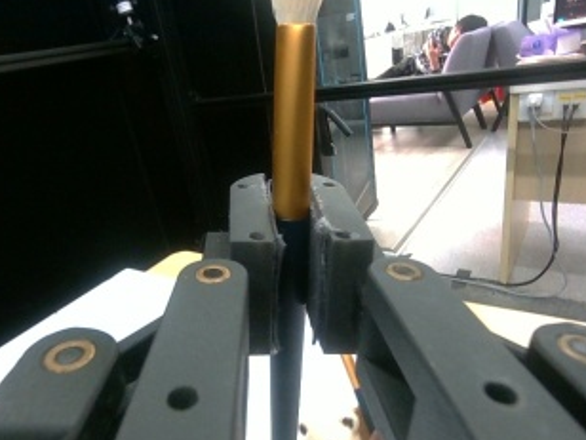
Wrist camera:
Of the brush seen at (292, 128) and point (370, 90), which has the smaller depth?
Answer:
The brush seen at (292, 128)
What distance is point (109, 120) from the camera at? A rough figure will do.
Answer:
4 feet
Let me know the depth of point (556, 162). A rough figure will do.
Answer:
4 feet
